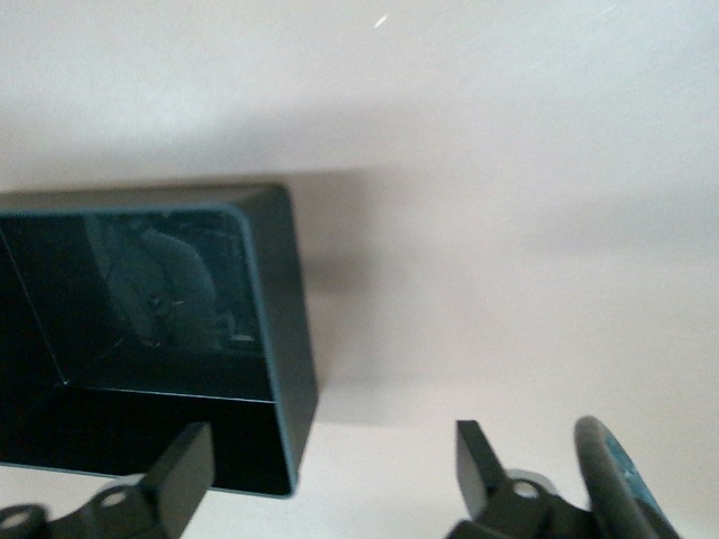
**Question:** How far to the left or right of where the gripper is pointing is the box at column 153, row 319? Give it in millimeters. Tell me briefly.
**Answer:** I'd say 182 mm left.

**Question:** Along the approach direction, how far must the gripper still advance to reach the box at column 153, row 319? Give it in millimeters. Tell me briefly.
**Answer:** Looks like 242 mm.

